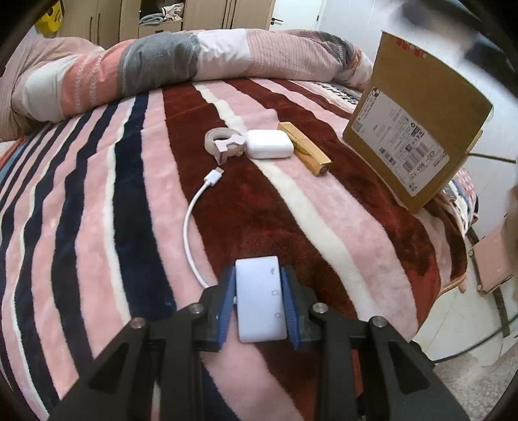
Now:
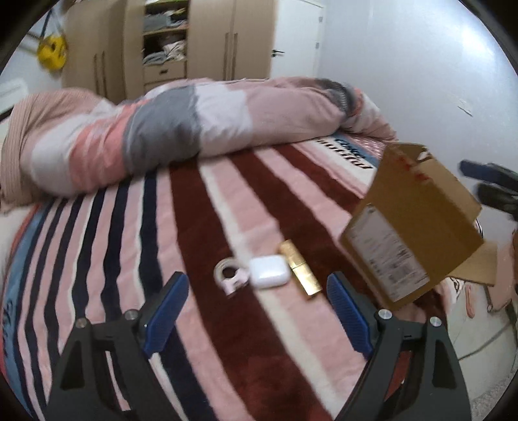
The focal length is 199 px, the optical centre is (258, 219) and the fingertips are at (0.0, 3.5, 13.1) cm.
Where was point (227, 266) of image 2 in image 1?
[219, 134]
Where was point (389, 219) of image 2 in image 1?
[395, 99]
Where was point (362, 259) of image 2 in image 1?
[371, 149]
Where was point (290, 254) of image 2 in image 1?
[292, 131]
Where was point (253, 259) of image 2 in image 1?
[250, 130]
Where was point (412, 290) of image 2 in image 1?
[432, 175]
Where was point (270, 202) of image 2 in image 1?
[268, 103]
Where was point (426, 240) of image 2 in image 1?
[437, 111]
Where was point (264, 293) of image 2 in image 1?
[264, 162]
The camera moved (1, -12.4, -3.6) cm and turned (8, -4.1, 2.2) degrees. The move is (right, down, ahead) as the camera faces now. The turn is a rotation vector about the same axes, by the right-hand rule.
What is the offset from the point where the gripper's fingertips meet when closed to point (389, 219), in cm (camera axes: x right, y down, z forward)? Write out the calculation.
Match in image 1: (395, 99)
Lens distortion: too large to triangulate
Estimated depth ~ 19.8 cm
Right of the camera ~ 15.5 cm
Down from the camera ~ 0.0 cm
From the fingertips = (right, down, depth) - fingertips = (15.5, 0.0, 19.8) - (0.0, 3.5, 13.1) = (15.5, -3.5, 6.7) cm
Between the fingers? no
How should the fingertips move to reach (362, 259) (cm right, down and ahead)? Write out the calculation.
Match in image 1: (371, 149)
Lens distortion: too large to triangulate
Estimated depth ~ 26.0 cm
Right of the camera ~ 15.2 cm
Down from the camera ~ 5.8 cm
From the fingertips = (right, down, depth) - fingertips = (15.2, 5.8, 26.0) - (0.0, 3.5, 13.1) = (15.2, 2.3, 12.9) cm
Between the fingers? no
